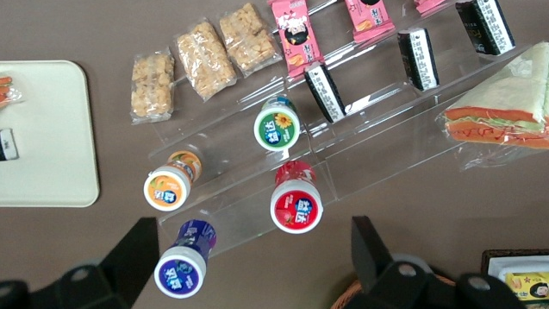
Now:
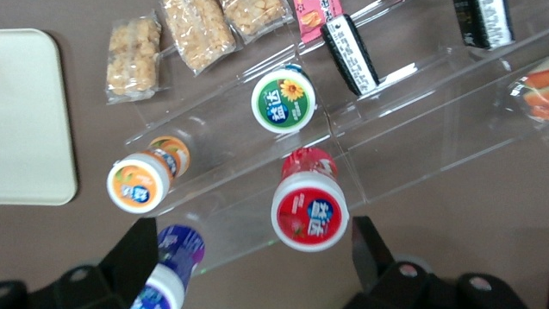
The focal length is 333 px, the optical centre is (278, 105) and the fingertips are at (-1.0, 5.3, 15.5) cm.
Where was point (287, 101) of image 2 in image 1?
[280, 128]
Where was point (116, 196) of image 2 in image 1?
[150, 198]
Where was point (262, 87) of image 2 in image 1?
[262, 118]
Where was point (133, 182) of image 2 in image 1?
[163, 188]
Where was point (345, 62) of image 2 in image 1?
[321, 99]
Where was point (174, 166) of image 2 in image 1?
[192, 174]
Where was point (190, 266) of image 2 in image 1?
[207, 249]
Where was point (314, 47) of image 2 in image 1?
[298, 82]
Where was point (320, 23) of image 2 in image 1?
[303, 63]
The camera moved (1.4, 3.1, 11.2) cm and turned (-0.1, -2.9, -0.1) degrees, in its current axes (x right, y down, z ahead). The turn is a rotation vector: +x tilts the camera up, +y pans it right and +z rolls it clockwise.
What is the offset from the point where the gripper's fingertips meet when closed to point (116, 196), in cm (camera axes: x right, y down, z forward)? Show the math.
Match in image 1: (150, 198)
Lens distortion: small
Corrected for the turn = (150, 198) rotated by (0.1, 2.9, 0.1) degrees = (169, 196)
Shift in x = 169 - 116 = 53 px
Pixels from centre = 169 - 278 = -109 px
Depth = (focal length · move right - pixels from centre · move ahead) / shift = (333 · 1.4 - (-109) · 11.2) / 53 = (466.2 - (-1220.8)) / 53 = 1687 / 53 = 31.8 cm
Right of the camera ≈ -15.7 cm
Down from the camera ≈ 8.8 cm
From the fingertips = (right, down, depth) - fingertips = (-15.7, 8.8, 31.8) - (-1.0, 5.3, 15.5) = (-14.7, 3.5, 16.3) cm
Between the fingers? no
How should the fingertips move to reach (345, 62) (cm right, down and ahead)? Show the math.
Match in image 1: (321, 99)
Lens distortion: small
Corrected for the turn = (321, 99) rotated by (0.1, 2.9, 0.1) degrees = (338, 98)
Shift in y = 98 - 62 = 36 px
Pixels from centre = 98 - 105 = -7 px
Depth = (focal length · move down - pixels from centre · move ahead) / shift = (333 · 3.1 - (-7) · 11.2) / 36 = (1032.3 - (-78.4)) / 36 = 1110.7 / 36 = 30.9 cm
Right of the camera = (x - centre x) · depth / focal length = (345 - 278) · 30.9 / 333 = 6.2 cm
Down from the camera = (y - centre y) · depth / focal length = (62 - 105) · 30.9 / 333 = -4.0 cm
From the fingertips = (right, down, depth) - fingertips = (6.2, -4.0, 30.9) - (-1.0, 5.3, 15.5) = (7.2, -9.3, 15.4) cm
Between the fingers? no
